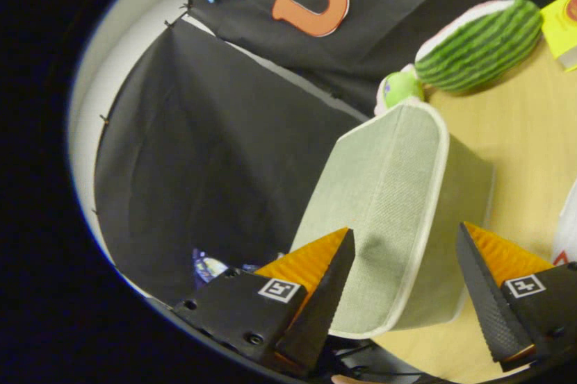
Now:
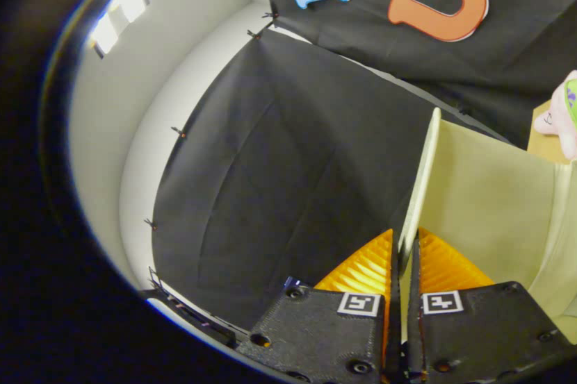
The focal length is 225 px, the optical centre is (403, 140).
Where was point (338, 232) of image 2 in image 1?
[229, 204]
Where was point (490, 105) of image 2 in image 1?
[352, 92]
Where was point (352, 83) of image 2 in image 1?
[240, 71]
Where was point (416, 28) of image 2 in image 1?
[292, 24]
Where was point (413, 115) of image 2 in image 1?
[287, 100]
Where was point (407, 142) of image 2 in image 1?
[279, 123]
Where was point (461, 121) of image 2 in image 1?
[327, 105]
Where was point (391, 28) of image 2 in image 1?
[274, 23]
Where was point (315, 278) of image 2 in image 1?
[219, 248]
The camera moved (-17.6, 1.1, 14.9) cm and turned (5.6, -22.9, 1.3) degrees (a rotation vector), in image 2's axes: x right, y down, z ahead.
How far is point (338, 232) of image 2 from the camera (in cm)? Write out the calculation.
Same point in image 1: (229, 204)
Lens distortion: too large to triangulate
Depth ≈ 78.1 cm
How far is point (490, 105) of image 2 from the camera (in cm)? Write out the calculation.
Same point in image 1: (352, 92)
Lens distortion: too large to triangulate
Depth ≈ 80.4 cm
